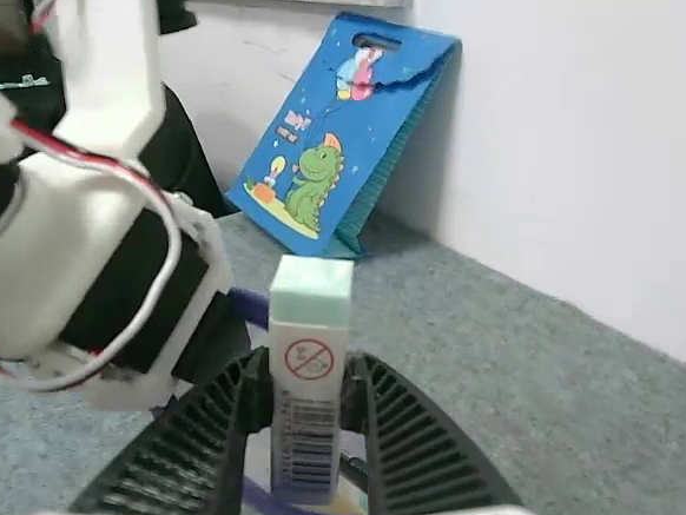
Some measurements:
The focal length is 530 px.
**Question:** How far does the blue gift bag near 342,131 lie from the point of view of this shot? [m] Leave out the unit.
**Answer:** 0.566

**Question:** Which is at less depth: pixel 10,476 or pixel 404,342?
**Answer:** pixel 10,476

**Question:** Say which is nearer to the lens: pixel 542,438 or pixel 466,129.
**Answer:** pixel 542,438

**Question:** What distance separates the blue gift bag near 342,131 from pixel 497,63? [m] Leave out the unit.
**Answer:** 0.167

